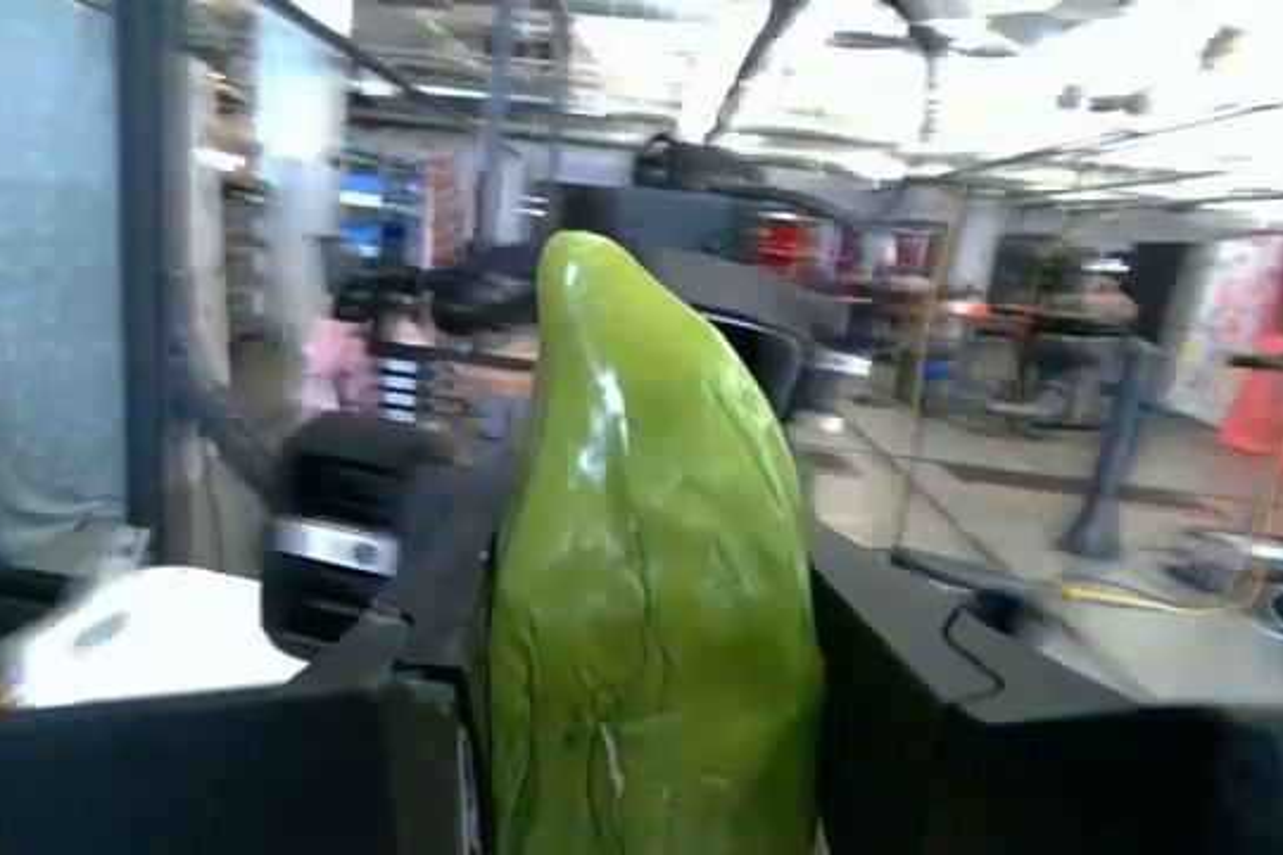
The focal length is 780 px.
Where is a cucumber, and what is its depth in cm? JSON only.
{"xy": [654, 656], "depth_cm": 7.8}
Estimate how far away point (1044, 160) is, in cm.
440.6
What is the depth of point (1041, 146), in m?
4.40
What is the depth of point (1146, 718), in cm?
5.0
